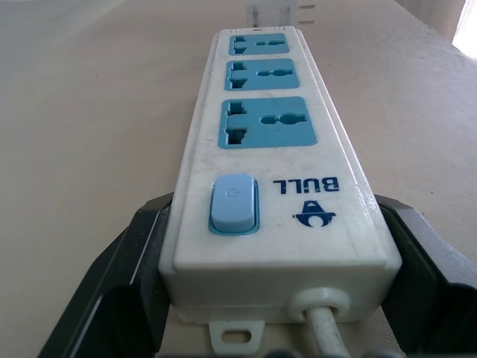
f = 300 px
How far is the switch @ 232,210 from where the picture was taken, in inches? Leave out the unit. 2.8
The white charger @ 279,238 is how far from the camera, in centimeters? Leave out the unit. 7.0
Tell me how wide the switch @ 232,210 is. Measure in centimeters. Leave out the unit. 1.0
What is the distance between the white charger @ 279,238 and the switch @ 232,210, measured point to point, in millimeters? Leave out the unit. 13
